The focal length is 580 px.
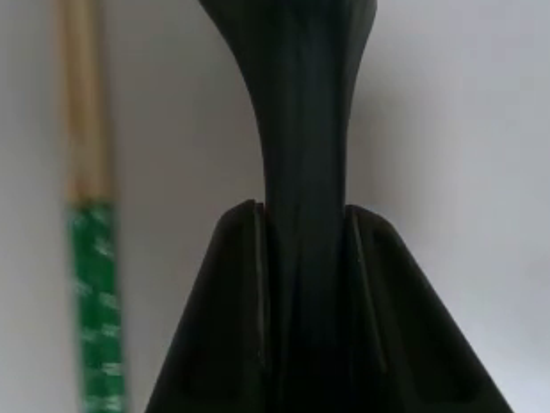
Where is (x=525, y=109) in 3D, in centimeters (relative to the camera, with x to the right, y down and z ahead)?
(8.1, -3.1, 19.2)

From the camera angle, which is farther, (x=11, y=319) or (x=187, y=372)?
(x=11, y=319)

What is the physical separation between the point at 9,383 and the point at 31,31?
12.3 cm

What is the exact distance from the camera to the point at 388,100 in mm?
192

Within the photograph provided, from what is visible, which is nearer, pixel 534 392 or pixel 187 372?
pixel 187 372

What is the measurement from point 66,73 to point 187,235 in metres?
0.068

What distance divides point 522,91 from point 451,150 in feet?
0.092

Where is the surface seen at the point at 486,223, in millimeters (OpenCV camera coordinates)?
(71, 6, 198)

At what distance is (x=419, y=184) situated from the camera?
197 millimetres

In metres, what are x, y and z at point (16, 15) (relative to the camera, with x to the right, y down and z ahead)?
(-0.089, -0.066, 0.201)

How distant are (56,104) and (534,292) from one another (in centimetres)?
17.5

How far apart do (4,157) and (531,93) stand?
17.7 centimetres

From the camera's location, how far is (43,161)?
7.90 inches

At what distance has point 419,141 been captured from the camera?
19.5cm

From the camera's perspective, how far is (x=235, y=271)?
0.106 metres

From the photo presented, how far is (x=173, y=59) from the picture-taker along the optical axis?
0.196 m

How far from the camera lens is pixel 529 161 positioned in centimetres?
19.6

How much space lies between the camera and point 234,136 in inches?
7.75

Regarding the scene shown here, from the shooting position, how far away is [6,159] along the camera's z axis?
0.201 meters

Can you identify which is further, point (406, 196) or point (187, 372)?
point (406, 196)

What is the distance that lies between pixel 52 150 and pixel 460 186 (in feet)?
0.458
